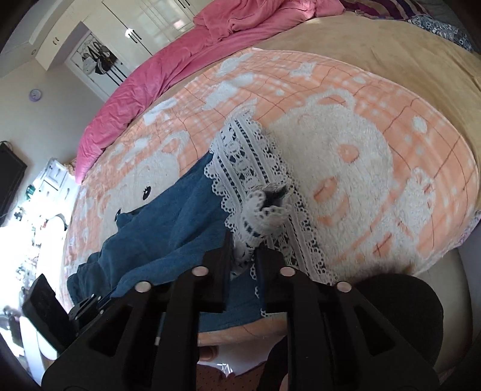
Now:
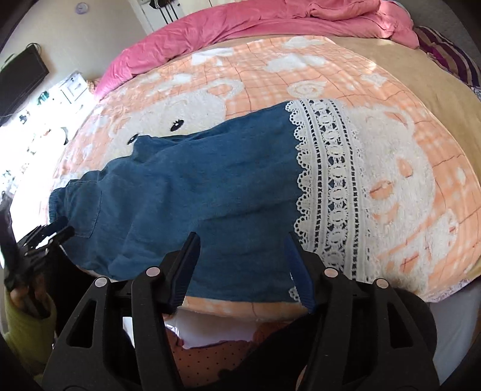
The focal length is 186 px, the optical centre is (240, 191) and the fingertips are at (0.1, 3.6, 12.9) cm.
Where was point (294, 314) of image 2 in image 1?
[283, 326]
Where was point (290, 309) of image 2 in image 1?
[275, 323]
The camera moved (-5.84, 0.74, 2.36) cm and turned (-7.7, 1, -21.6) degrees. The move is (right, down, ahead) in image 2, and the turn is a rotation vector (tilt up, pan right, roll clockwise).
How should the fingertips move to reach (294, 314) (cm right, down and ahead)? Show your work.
Match in image 1: (283, 326)
Lens distortion: too large to triangulate
Depth by eye ≈ 13.8 cm
Right of the camera ≈ 5.0 cm
Down from the camera ≈ 11.3 cm
Offset = (right, down, depth) - fingertips = (5.0, 11.3, 13.8) - (0.1, 3.6, 12.9) = (4.9, 7.7, 0.9) cm
Would closing now pinch that exact spot? no
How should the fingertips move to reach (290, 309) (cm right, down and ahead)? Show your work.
Match in image 1: (275, 323)
Lens distortion: too large to triangulate
Depth by eye ≈ 13.7 cm
Right of the camera ≈ 4.5 cm
Down from the camera ≈ 10.6 cm
Offset = (right, down, depth) - fingertips = (4.5, 10.6, 13.7) - (0.1, 3.6, 12.9) = (4.4, 7.0, 0.8) cm
Would closing now pinch that exact spot? no
